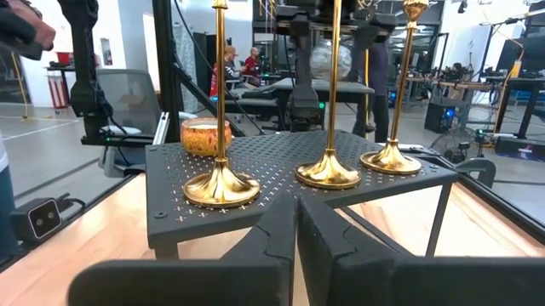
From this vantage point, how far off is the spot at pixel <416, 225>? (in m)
0.452

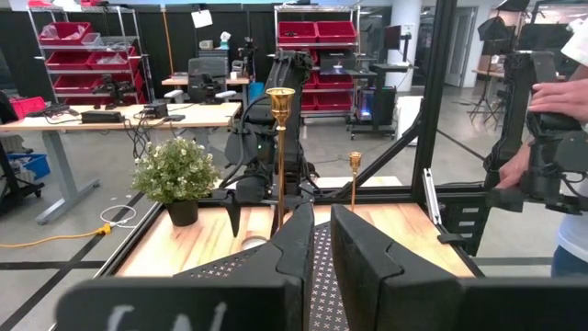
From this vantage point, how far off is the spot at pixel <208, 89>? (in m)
2.898

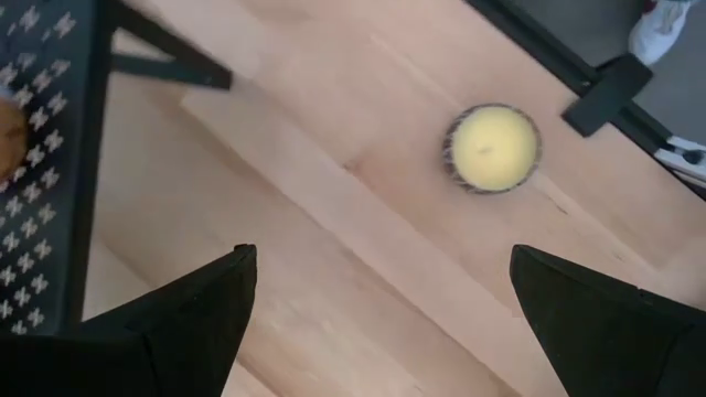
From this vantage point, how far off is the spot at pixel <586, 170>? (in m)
0.264

